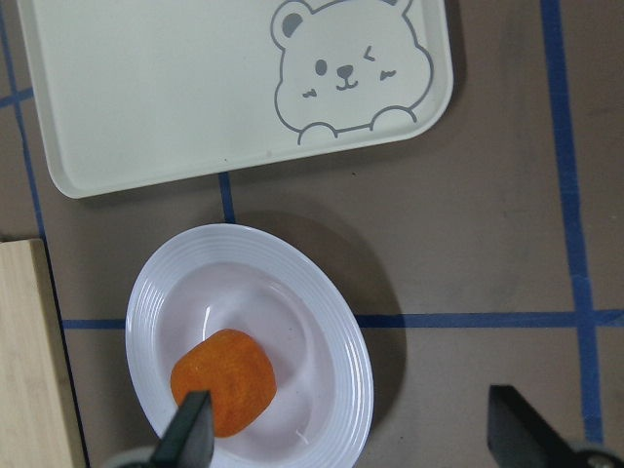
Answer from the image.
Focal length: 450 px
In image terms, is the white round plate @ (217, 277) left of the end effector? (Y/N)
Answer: Y
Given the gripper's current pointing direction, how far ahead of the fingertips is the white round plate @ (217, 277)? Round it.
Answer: 0.19 m
